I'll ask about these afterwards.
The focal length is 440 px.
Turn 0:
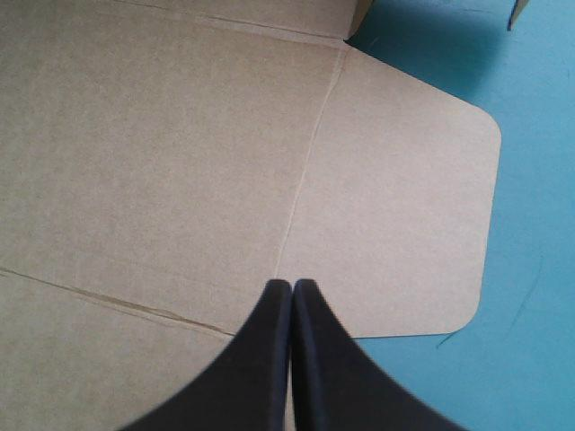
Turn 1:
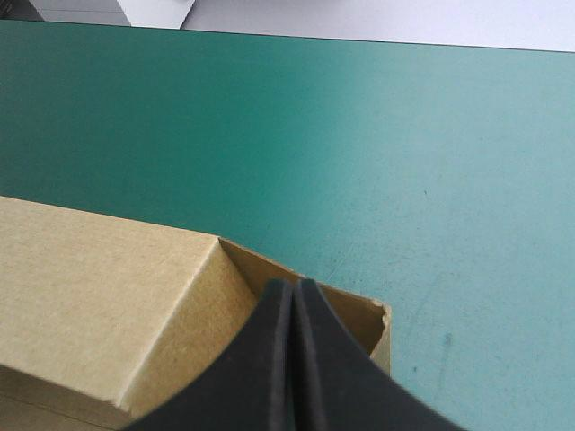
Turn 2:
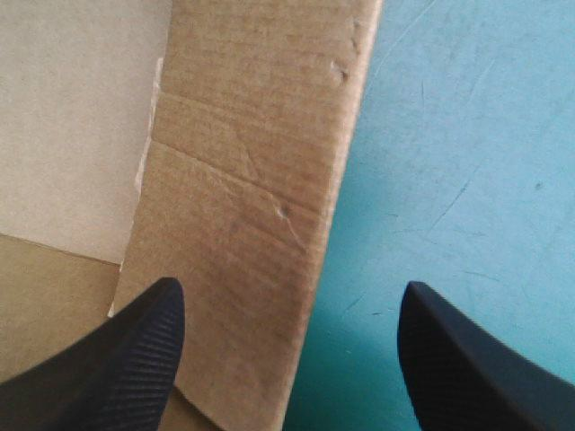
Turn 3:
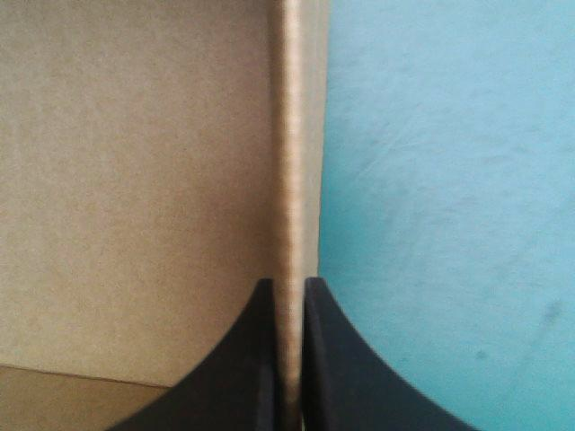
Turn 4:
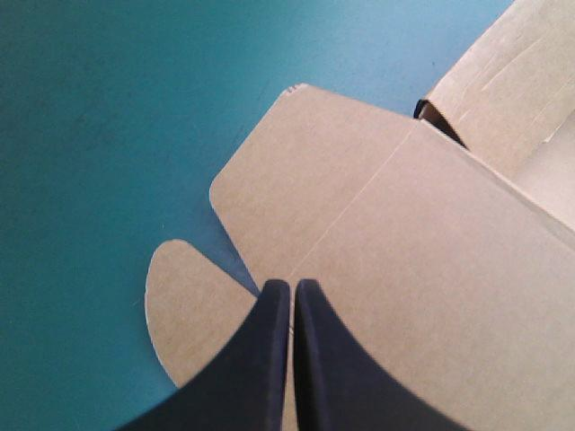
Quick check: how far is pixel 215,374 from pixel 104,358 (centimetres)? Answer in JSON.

{"answer_cm": 34.4}

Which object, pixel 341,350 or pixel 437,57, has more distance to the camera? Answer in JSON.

{"answer": "pixel 437,57"}

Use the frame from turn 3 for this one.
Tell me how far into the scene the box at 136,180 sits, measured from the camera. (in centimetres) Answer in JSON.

{"answer_cm": 19.9}

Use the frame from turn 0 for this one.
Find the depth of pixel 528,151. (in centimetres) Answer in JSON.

{"answer_cm": 24.5}

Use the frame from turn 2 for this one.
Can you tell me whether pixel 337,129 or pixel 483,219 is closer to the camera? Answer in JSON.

{"answer": "pixel 337,129"}

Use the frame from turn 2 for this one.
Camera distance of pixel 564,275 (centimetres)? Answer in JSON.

{"answer_cm": 23.5}

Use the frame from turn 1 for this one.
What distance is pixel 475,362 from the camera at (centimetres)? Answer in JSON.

{"answer_cm": 36.8}

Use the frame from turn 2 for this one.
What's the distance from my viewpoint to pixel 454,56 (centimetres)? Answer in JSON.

{"answer_cm": 22.4}

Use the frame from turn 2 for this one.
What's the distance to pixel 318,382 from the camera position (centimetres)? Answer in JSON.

{"answer_cm": 25.3}

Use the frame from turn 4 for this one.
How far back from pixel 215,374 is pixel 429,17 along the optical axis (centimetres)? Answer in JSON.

{"answer_cm": 38.4}

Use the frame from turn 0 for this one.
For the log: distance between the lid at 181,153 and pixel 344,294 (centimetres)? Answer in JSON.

{"answer_cm": 12.5}

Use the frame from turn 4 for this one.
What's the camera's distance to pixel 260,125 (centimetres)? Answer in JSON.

{"answer_cm": 42.3}

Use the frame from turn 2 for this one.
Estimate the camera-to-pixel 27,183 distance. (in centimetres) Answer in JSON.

{"answer_cm": 24.6}

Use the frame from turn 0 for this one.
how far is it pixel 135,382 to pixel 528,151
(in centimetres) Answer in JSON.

{"answer_cm": 23.7}

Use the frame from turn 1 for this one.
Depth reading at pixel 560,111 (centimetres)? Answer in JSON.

{"answer_cm": 48.0}

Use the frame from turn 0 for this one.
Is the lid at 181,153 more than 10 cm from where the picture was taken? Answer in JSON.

{"answer": true}

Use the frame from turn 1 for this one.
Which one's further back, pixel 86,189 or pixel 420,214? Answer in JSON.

{"answer": "pixel 86,189"}

